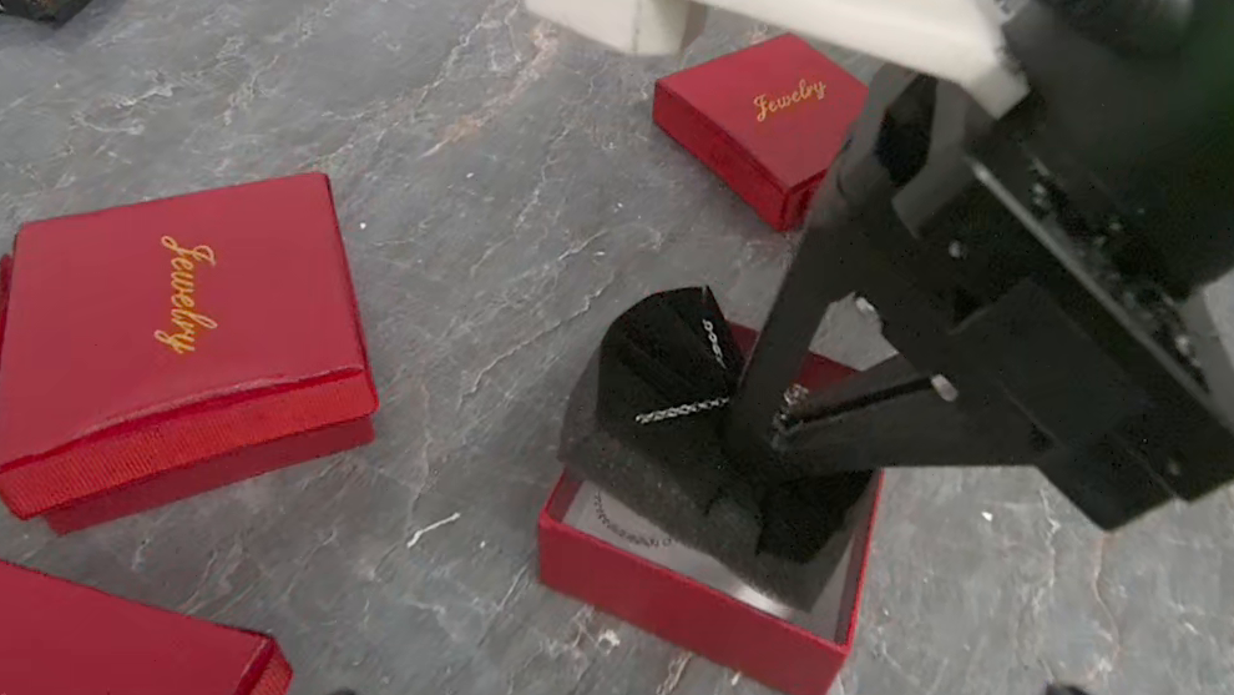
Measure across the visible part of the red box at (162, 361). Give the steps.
True size ≈ 8.5 cm
Opposite edges: (129, 205), (190, 493)
Size in pixels = √((190 − 129)² + (493 − 205)²) = 294 px
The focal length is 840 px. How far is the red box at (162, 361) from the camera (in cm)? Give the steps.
Distance from the camera = focal length × true size ÷ size in pixels = 840 × 8.5 ÷ 294 = 24.3 cm
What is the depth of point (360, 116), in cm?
35.8
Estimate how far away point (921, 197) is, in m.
0.121
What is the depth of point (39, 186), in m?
0.306
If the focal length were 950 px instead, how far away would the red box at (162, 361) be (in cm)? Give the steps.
Distance from the camera = focal length × true size ÷ size in pixels = 950 × 8.5 ÷ 294 = 27.5 cm
